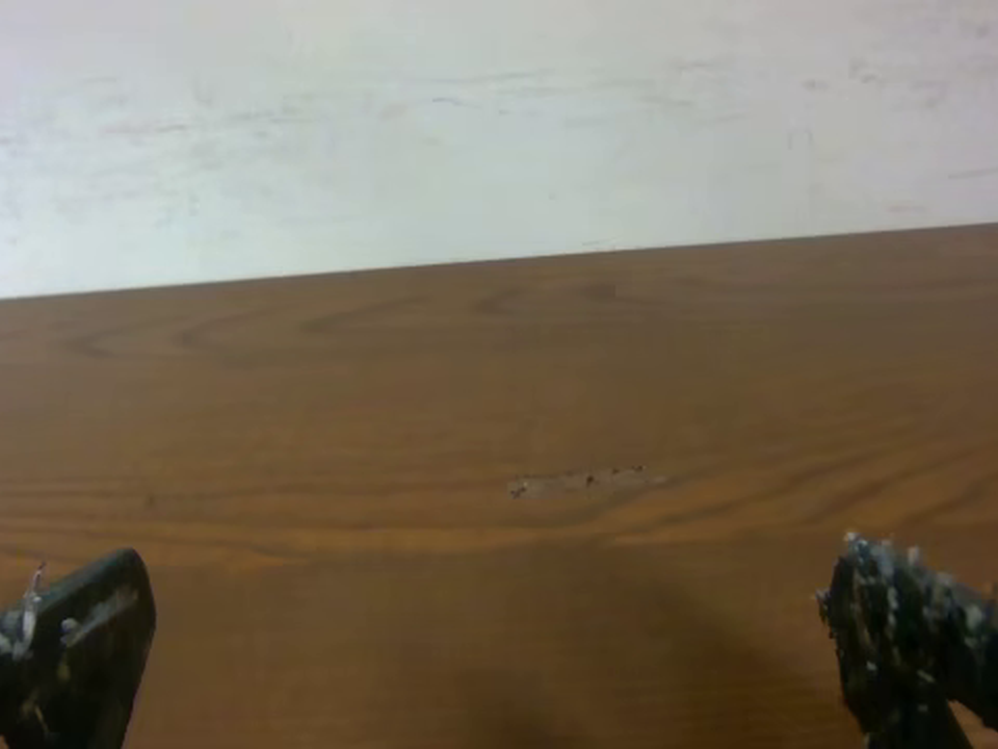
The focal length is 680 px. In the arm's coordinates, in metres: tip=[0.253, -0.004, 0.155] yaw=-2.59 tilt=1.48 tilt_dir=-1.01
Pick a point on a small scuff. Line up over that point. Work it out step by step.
Small scuff: pixel (585, 483)
Where the gripper would land: below the image
Offset right in the image: about 0.039 m
Offset up in the image: about 0.211 m
Image right, in the arm's axes = (cos(yaw), sin(yaw)) = (cos(-2.59), sin(-2.59)) = (-0.852, -0.524)
Image up, in the arm's axes = (-sin(yaw), cos(yaw)) = (0.524, -0.852)
Move = offset right * image right + offset up * image up = 0.039 * (-0.852, -0.524) + 0.211 * (0.524, -0.852) = (0.077, -0.200) m
Target = tip + move = (0.253, -0.004) + (0.077, -0.200) = (0.330, -0.204) m
Length of the move = sqrt(0.077^2 + (-0.200)^2) = 0.214 m
Lined up to begin with (within 0.02 m)? 0.214 >= 0.02, so no
